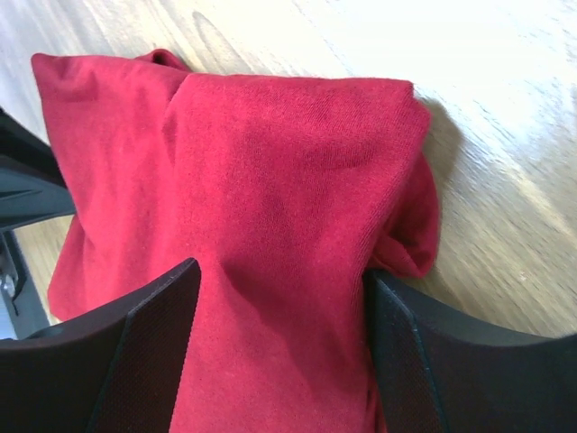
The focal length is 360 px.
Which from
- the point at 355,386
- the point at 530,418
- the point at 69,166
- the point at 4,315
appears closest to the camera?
the point at 530,418

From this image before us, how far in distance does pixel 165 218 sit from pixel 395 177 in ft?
0.420

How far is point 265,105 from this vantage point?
13.6 centimetres

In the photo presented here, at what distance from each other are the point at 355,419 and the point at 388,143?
0.106 m

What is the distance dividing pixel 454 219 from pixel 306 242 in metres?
0.054

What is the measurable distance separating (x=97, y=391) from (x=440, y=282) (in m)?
0.112

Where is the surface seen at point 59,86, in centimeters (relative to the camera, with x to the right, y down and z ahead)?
(-15.2, -8.7, 23.0)

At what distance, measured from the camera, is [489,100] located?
0.113m

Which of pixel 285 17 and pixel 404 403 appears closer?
pixel 404 403

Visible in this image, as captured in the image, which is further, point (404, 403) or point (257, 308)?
point (257, 308)

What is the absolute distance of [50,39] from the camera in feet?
0.994

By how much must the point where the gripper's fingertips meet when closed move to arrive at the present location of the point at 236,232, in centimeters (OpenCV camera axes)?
(-1.7, -1.4, 0.3)

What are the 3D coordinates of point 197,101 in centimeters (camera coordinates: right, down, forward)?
(-4.1, -5.2, 15.6)

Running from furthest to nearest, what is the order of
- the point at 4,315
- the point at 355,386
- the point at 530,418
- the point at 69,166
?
1. the point at 4,315
2. the point at 69,166
3. the point at 355,386
4. the point at 530,418

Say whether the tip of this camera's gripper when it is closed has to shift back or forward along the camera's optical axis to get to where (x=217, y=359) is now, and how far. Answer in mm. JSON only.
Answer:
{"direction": "forward", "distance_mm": 25}

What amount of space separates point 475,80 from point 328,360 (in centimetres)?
11.4

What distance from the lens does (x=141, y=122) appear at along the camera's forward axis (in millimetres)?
196

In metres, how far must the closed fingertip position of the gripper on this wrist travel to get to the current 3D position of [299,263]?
0.014

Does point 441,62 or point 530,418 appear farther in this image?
point 441,62

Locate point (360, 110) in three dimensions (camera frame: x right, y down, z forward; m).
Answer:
(0.023, -0.036, 0.118)

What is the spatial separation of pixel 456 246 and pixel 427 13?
81 mm

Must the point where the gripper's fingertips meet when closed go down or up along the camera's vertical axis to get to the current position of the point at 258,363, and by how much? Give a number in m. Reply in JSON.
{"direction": "down", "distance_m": 0.047}

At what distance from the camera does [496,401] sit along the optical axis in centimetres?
5.4

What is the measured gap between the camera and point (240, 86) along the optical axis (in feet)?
0.474

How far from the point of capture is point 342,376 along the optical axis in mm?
139

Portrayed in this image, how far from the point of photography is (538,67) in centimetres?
10.4

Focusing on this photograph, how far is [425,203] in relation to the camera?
123 millimetres
